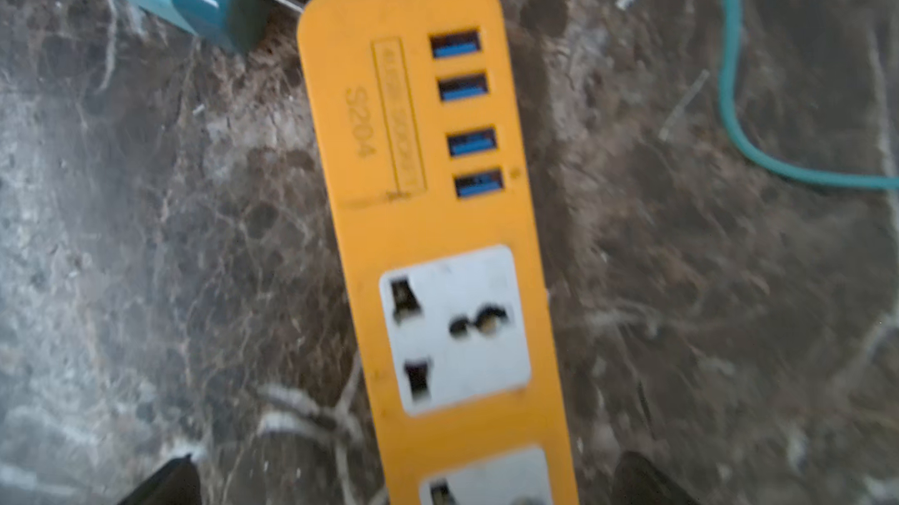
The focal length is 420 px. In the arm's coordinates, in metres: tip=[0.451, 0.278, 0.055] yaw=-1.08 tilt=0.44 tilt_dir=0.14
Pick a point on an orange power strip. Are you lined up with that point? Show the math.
Orange power strip: pixel (403, 44)
Where the gripper would land: (395, 455)
Error right in the image ≈ 0.002 m
Error up in the image ≈ 0.093 m
Image right, in the arm's axes = (cos(yaw), sin(yaw)) = (cos(-1.08), sin(-1.08)) = (0.471, -0.882)
Image up, in the arm's axes = (-sin(yaw), cos(yaw)) = (0.882, 0.471)
Move = error right × image right + error up × image up = 0.002 × (0.471, -0.882) + 0.093 × (0.882, 0.471) = (0.083, 0.042) m
Target = tip + move = (0.451, 0.278) + (0.083, 0.042) = (0.534, 0.320) m
Length of the move = √(0.083² + 0.042²) = 0.093 m
Lined up (within 0.02 m)? 0.093 ≥ 0.02, so no
